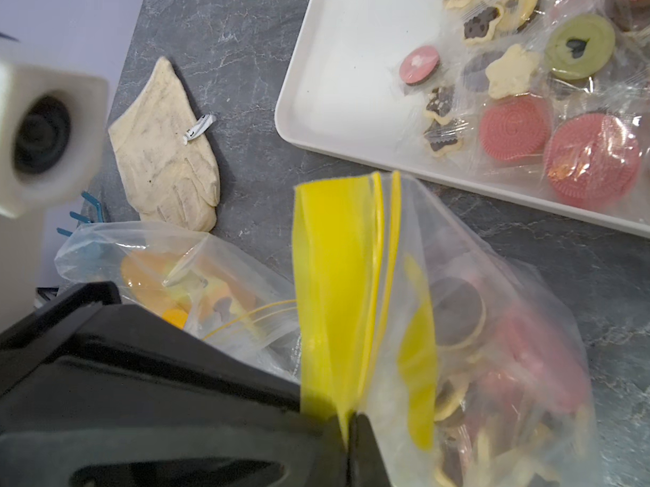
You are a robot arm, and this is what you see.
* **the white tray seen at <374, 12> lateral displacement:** right: 24 mm
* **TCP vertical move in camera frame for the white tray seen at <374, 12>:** up
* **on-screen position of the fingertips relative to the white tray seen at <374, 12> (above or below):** below
